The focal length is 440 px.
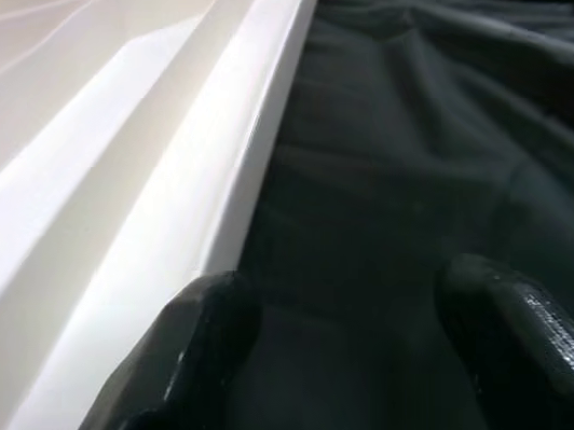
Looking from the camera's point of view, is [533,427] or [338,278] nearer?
[533,427]

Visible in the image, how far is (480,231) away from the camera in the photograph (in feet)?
0.507

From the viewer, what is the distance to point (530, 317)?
0.066 metres

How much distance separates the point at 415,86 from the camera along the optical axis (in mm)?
225

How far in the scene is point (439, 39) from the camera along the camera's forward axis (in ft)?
0.867

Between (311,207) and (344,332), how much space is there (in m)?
0.054

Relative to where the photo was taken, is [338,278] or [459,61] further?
[459,61]

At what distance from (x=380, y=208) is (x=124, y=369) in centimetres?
11.7

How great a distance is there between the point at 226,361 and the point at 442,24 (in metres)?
0.271

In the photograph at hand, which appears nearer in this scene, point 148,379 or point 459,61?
point 148,379

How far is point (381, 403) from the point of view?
10.7 centimetres

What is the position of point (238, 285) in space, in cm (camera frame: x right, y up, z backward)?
(-0.9, -1.4, -8.5)

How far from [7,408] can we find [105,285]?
0.039 m

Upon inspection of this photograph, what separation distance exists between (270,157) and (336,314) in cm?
7.7

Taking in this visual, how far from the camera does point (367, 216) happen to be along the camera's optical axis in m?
0.160

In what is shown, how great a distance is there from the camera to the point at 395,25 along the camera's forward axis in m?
0.279

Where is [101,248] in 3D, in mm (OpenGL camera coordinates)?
(-57, -10, -139)

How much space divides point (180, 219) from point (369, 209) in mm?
68

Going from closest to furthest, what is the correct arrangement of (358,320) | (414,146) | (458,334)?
(458,334), (358,320), (414,146)

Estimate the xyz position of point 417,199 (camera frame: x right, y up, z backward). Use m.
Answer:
(0.050, 0.006, -0.167)

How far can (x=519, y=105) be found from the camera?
0.215 metres

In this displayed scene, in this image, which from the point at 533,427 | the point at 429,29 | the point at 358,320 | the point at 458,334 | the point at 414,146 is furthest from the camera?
the point at 429,29

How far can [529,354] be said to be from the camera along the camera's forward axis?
0.064 m
